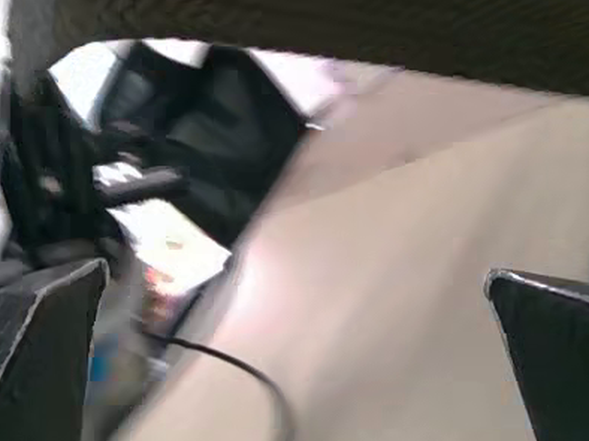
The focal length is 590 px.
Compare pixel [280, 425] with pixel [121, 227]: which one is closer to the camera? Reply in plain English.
Pixel [121, 227] is closer to the camera.
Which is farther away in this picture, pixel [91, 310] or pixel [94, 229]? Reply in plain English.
Pixel [94, 229], it's more distant.
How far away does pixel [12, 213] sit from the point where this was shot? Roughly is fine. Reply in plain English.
Somewhere near 8 in.
